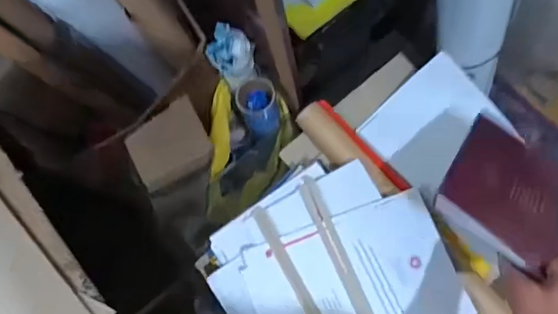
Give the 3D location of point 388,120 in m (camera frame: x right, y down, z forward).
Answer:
(0.205, -0.068, 0.831)

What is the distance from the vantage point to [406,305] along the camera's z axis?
67.3cm

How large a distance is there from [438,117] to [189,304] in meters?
0.70

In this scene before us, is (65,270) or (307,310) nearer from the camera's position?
(65,270)

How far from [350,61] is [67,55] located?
490 millimetres

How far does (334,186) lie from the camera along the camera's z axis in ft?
2.42

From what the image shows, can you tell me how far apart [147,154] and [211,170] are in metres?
0.20

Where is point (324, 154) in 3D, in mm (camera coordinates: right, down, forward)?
(86, -5, 835)

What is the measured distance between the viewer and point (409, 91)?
33.04 inches

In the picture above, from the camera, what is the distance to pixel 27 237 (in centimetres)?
57.2

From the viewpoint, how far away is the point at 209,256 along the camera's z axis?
2.636 ft

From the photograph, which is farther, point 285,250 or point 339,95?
point 339,95

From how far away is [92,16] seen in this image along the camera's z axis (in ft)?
2.38

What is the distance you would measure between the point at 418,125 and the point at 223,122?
0.36m

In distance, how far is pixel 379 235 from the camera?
2.329 ft

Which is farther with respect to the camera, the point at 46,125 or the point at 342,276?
the point at 46,125

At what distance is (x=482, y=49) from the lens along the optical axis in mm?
767

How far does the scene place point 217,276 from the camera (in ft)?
2.39

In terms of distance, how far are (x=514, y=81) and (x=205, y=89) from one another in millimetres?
888

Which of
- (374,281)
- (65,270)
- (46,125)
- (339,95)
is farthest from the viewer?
(339,95)

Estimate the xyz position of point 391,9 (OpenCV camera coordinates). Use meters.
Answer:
(0.212, -0.276, 0.832)

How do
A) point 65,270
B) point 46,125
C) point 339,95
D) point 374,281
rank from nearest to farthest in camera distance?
point 65,270 → point 374,281 → point 46,125 → point 339,95

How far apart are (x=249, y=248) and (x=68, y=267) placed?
0.821ft
